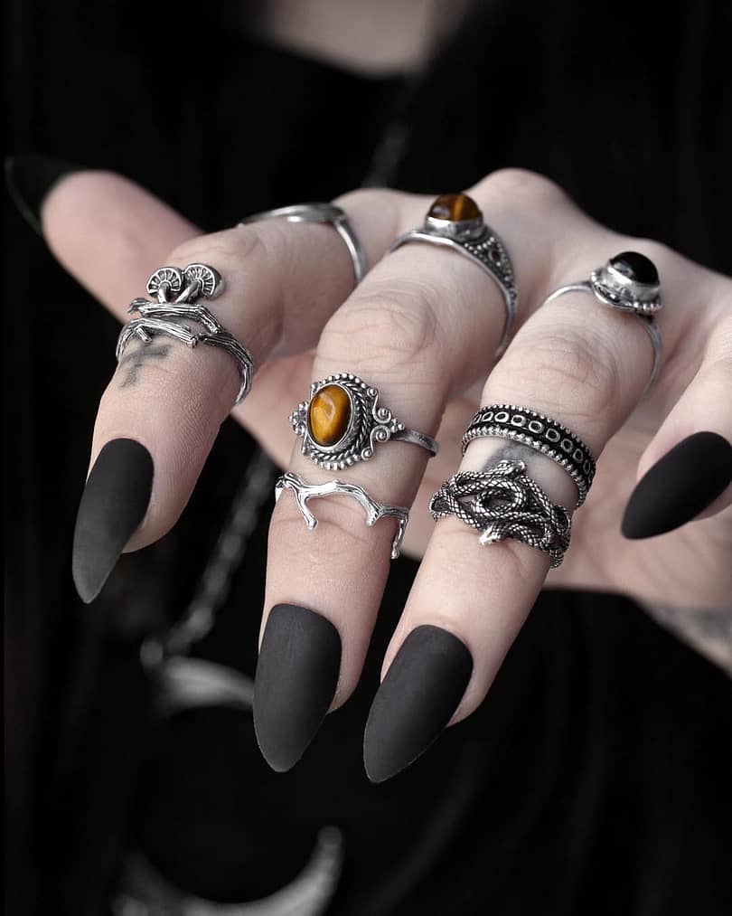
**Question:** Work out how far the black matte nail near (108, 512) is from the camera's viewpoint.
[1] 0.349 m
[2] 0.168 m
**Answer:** [2] 0.168 m

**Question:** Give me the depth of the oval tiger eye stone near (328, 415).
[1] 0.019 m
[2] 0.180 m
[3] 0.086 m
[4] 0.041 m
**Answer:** [2] 0.180 m

